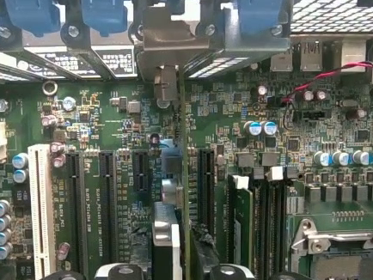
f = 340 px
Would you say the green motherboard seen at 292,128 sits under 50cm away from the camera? Yep.
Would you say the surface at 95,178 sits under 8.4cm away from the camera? Nope.
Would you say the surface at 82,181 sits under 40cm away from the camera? Yep.
